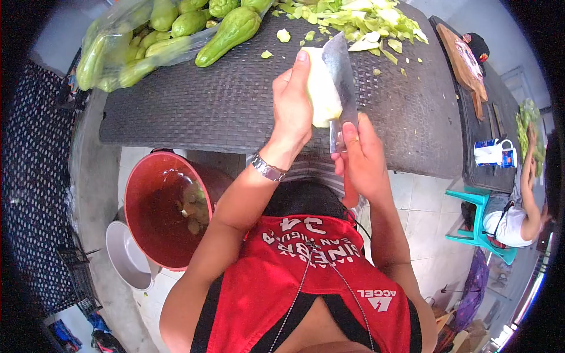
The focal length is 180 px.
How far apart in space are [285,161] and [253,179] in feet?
0.193

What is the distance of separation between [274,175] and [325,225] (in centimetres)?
21.7

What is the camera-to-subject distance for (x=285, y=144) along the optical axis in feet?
0.810

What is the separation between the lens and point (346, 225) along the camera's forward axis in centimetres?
44.0

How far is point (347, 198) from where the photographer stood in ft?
1.025

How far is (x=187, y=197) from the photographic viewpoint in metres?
0.805

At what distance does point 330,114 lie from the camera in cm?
24.3

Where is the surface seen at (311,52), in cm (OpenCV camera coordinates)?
(4.2, -16.8, 20.4)

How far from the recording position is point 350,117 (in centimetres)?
24.5

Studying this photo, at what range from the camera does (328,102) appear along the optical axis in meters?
0.236

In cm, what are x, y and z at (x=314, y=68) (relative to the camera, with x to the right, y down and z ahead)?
(4.5, -14.5, 21.5)

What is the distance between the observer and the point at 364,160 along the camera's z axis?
23.0cm

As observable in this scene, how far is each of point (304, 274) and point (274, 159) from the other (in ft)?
0.543

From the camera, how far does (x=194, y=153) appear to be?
40.86 inches

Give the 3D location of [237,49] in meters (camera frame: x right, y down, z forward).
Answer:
(-0.107, -0.310, 0.359)

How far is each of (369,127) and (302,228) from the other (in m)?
0.248
